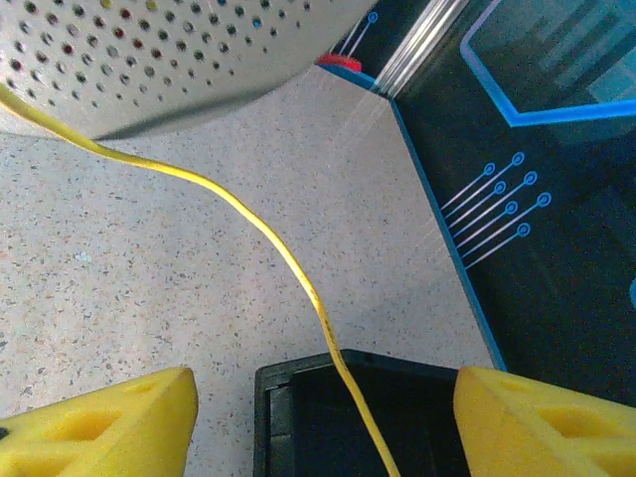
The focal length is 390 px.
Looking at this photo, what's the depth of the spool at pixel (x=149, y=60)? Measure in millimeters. 93
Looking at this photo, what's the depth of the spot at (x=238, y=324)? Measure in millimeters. 308
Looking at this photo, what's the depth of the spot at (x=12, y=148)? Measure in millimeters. 296
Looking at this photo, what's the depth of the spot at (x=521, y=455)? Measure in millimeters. 64
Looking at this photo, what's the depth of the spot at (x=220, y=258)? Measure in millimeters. 335
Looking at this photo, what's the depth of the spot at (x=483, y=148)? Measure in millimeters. 568
